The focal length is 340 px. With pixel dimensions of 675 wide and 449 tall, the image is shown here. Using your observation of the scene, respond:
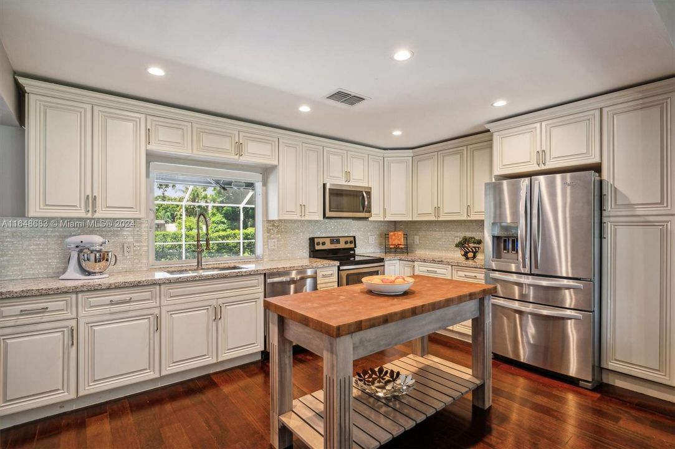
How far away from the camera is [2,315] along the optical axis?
222 centimetres

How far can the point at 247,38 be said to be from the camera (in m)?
2.05

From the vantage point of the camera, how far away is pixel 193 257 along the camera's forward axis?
3664mm

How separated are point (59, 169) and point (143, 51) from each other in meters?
1.20

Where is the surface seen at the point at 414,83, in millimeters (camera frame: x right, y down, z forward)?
(611, -1111, 2705)

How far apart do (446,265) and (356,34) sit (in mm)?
2823

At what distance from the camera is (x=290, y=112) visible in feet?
11.2

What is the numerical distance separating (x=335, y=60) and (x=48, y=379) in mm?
2941

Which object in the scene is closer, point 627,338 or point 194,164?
point 627,338

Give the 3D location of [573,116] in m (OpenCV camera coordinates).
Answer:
(2.11, -0.97, 3.07)

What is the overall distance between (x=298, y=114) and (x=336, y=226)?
5.84 ft

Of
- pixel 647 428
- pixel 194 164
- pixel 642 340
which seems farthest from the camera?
pixel 194 164

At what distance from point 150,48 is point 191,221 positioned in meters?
1.89

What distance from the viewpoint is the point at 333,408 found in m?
1.62

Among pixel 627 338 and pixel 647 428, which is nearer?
pixel 647 428

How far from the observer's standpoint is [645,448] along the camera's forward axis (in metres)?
2.06

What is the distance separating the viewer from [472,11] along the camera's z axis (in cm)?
179

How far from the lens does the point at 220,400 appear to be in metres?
2.65

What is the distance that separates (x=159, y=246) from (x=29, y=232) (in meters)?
0.99

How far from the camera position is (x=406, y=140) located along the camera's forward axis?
452 centimetres

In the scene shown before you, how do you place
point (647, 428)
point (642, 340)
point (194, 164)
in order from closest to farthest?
point (647, 428)
point (642, 340)
point (194, 164)

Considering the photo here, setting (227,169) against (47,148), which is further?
(227,169)

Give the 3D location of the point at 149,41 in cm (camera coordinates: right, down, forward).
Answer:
(-114, -111, 208)
